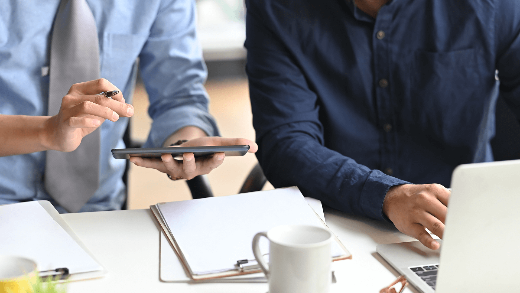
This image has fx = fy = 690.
**Out of the clipboard at (240,263) and the surface at (208,126), which is closer in?
Options: the surface at (208,126) | the clipboard at (240,263)**
the clipboard at (240,263)

**Using depth, how far is the black tablet at (179,152) from the surface at (266,54)?
Options: 0.42 m | 0.20 m**
0.42 m

**For this image, determine the depth of the black tablet at (179,152).
Options: 2.36 m | 1.11 m**
1.11 m

**Does the surface at (315,97) sit beyond the 1.2 m mark from the camera?
Options: No | Yes**
Yes

**How long would a straight line from the surface at (208,126) to the clipboard at (240,263) be?
Options: 1.19 m | 0.55 m | 2.57 m**
0.55 m

**Given the surface at (266,54) and the surface at (508,188), return the one closer to the camera.
Options: the surface at (508,188) | the surface at (266,54)**
the surface at (508,188)

**What is the direct line distance between the surface at (315,97) and the surface at (508,188)?
Options: 0.67 m | 1.09 m**
0.67 m

